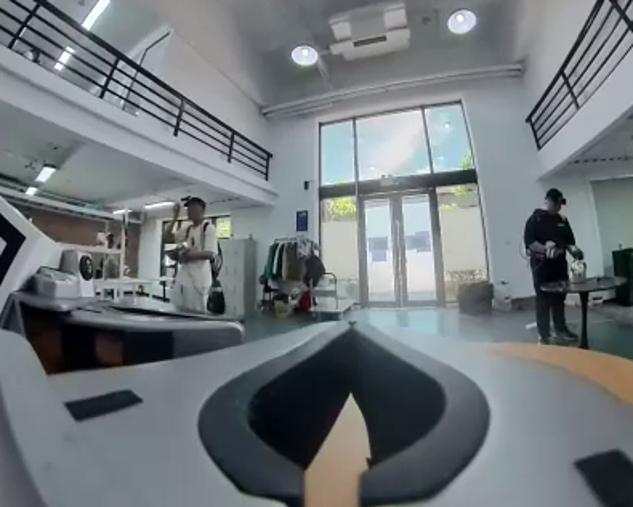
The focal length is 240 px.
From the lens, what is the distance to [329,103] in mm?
4505

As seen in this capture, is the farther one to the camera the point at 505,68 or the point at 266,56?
the point at 266,56

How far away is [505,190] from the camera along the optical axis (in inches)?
133.60

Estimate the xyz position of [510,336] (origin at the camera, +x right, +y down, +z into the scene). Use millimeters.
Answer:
(2223, 1101, 2332)

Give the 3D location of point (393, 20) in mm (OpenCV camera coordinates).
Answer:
(1153, -3788, 2660)

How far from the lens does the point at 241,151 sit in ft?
15.207

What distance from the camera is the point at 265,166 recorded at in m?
5.234

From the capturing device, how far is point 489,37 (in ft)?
9.463

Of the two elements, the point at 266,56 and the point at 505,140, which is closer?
the point at 505,140

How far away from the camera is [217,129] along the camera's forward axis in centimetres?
398.2

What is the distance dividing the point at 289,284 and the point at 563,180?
556.7cm

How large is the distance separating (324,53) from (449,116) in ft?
9.399

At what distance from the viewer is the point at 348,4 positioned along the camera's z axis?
289.1cm

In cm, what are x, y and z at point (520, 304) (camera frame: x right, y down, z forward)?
(332.4, 101.9, 325.0)

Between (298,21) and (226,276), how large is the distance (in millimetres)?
5388

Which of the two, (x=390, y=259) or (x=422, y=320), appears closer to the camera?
(x=422, y=320)

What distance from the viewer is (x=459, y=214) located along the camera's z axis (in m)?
3.984

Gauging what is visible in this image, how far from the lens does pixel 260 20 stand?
10.845 feet

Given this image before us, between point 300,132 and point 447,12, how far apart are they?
4.061 meters

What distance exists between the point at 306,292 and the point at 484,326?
3026mm

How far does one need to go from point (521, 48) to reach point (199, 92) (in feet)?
19.831
